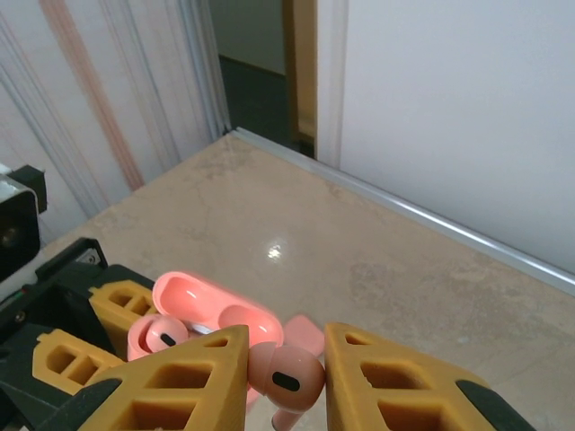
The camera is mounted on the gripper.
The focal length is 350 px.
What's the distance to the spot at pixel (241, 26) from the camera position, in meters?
2.92 meters
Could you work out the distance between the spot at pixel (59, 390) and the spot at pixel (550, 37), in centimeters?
57 centimeters
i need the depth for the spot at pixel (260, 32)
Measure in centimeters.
283 centimeters
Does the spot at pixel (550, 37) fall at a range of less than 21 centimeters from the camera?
No
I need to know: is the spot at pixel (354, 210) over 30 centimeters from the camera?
Yes
